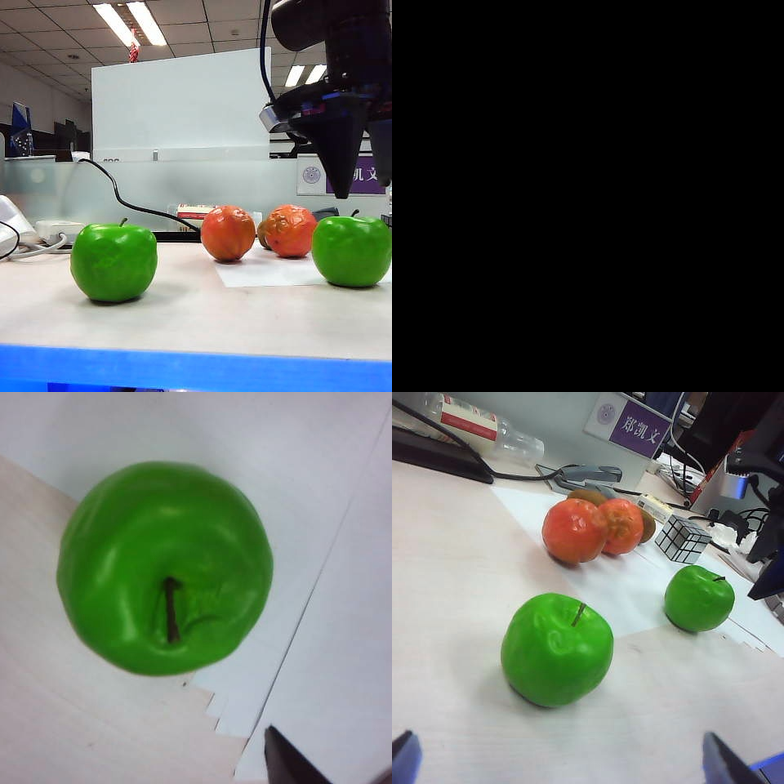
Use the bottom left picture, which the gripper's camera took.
What distance is the white paper sheet @ (346,638) from the robot's fingertips? A rough figure will do.
My estimate: 183 millimeters.

